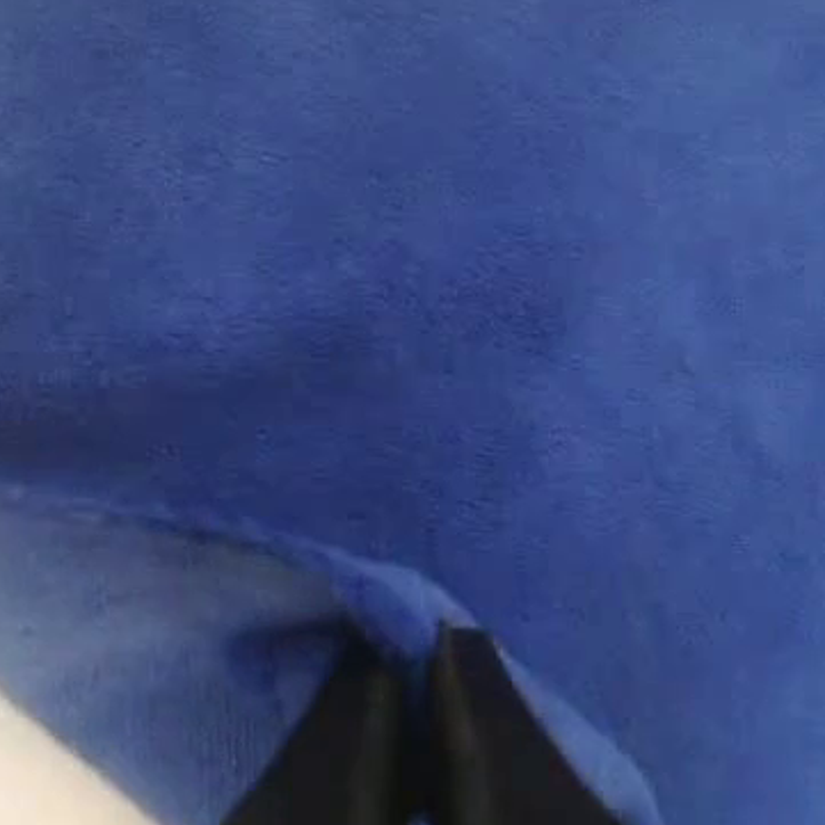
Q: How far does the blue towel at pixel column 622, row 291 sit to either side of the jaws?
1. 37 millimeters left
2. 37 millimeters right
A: 2
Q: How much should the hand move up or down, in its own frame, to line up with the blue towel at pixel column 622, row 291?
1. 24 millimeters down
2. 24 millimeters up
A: 2
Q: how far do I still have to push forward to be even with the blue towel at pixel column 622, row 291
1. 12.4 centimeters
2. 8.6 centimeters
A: 2
